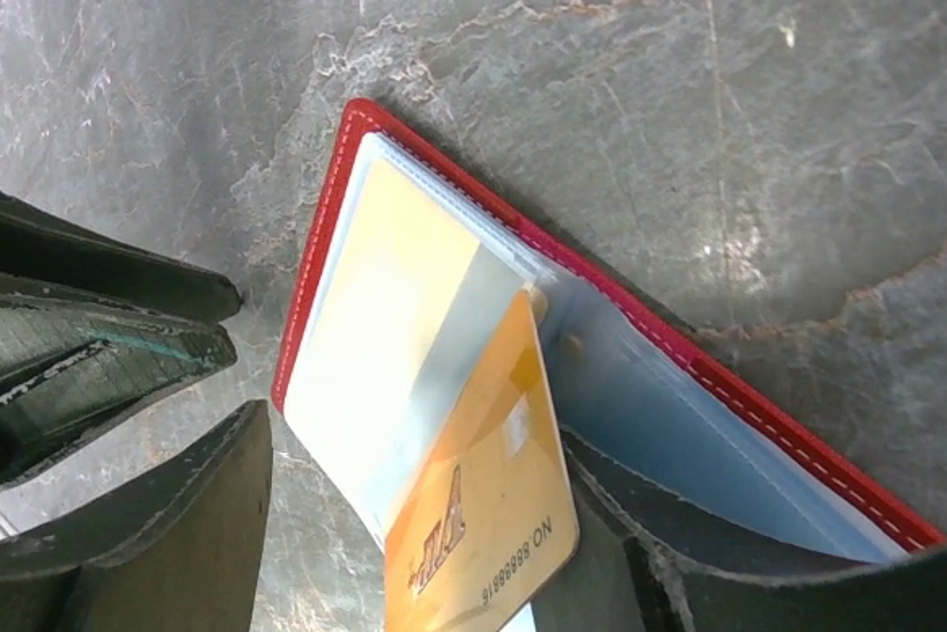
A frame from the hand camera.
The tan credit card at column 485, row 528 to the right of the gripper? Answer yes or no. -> yes
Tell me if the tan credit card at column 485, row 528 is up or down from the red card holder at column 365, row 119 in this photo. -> down
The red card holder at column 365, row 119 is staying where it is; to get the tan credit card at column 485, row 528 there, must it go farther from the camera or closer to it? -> farther
